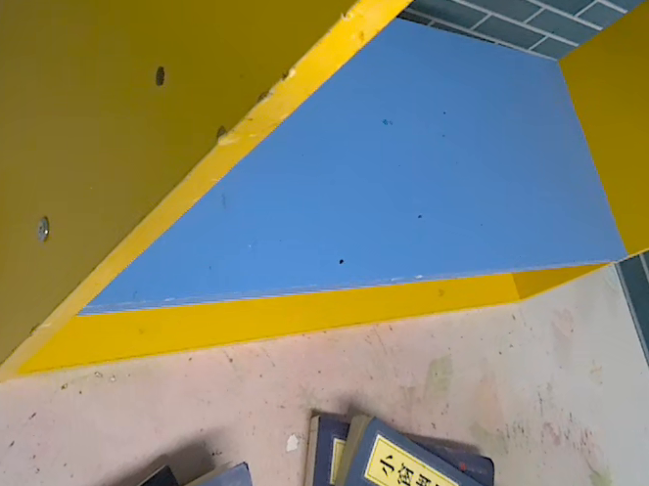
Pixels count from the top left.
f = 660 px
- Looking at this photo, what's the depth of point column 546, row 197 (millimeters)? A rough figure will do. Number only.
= 556
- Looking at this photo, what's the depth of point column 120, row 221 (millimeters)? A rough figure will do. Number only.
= 244
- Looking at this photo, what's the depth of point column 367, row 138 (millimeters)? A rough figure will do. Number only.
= 449
